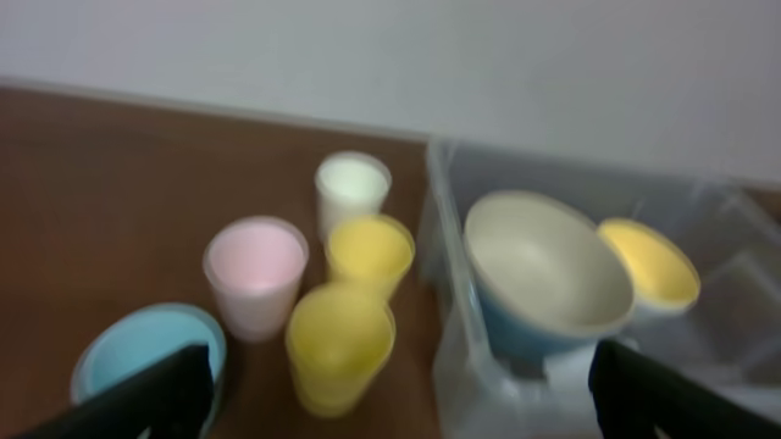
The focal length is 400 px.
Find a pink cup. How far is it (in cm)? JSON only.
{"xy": [256, 256], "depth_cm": 35.5}
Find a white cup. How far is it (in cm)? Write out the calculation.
Position in the image: (354, 176)
Endpoints: (319, 197), (387, 191)
Apparent size = sqrt((387 - 319)^2 + (197 - 191)^2) = 68 px
True size: about 7.3 cm
Distance = focal length * true size / apparent size = 400 * 7.3 / 68 = 42.9 cm
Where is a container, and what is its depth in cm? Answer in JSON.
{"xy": [716, 343], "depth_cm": 44.4}
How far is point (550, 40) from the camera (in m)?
0.57
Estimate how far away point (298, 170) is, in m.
0.54
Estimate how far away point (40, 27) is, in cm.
51.7
